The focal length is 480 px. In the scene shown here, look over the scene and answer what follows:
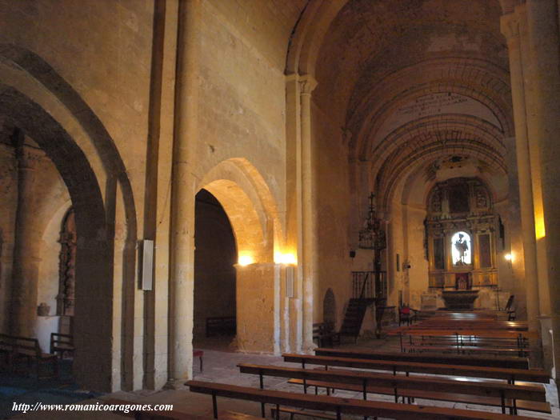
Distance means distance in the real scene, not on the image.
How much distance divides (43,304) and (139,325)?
574cm

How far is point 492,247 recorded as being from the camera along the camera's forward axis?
3162 centimetres

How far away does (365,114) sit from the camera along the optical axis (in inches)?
777

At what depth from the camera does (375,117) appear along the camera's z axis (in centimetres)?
2031

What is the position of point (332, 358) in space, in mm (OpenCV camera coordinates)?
(729, 2060, 6664)

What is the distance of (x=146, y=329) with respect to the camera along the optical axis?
764 centimetres

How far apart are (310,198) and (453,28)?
9.10m

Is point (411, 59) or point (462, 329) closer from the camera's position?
point (462, 329)

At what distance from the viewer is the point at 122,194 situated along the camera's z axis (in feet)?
25.2

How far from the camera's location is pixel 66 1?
6742 mm

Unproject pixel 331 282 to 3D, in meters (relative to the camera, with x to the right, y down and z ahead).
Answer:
(1.75, 2.47, 16.23)

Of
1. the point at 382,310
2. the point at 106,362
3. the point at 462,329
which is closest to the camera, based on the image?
the point at 106,362

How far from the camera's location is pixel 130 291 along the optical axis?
7.54 meters

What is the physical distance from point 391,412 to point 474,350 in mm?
7528

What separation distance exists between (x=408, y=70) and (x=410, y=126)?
4297mm

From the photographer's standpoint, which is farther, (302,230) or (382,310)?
(382,310)

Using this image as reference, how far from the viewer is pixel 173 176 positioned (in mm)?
8164

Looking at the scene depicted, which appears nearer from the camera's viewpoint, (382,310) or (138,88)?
(138,88)

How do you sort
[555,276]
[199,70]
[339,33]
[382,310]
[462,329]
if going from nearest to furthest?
[555,276] < [199,70] < [462,329] < [339,33] < [382,310]

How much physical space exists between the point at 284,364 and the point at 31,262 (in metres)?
6.32

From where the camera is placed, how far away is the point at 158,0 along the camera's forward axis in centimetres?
848

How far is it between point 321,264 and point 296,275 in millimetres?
3422

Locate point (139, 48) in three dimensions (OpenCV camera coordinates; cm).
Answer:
(-236, -272, 805)
